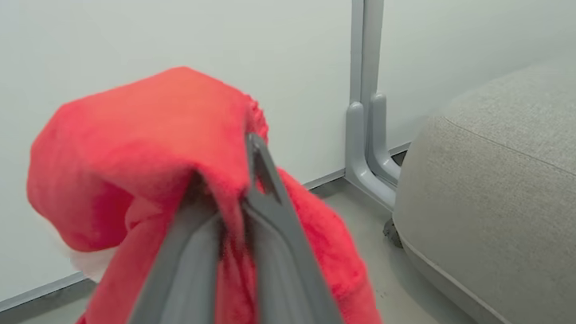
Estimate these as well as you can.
Operator: Does the surface at (x=45, y=6) lie farther from the camera than the surface at (x=446, y=186)?
Robot: no
Operator: Check if the surface at (x=5, y=56) is closer to camera than the surface at (x=33, y=244).
Robot: yes
Operator: The surface at (x=33, y=244) is how far from the surface at (x=409, y=194)? Roughly is fine. Reply in plain English.
Robot: The vector from the surface at (x=409, y=194) to the surface at (x=33, y=244) has a length of 0.59 meters.
Operator: Ranking the surface at (x=494, y=65) and the surface at (x=409, y=194) by distance from the camera, which comes out farther? Reply in plain English.
Robot: Between the surface at (x=494, y=65) and the surface at (x=409, y=194), the one lying at greater depth is the surface at (x=494, y=65).
Operator: Let me know the depth of the surface at (x=350, y=35). Roughly is fine. Reply in plain English.
Robot: The camera is separated from the surface at (x=350, y=35) by 0.75 meters.
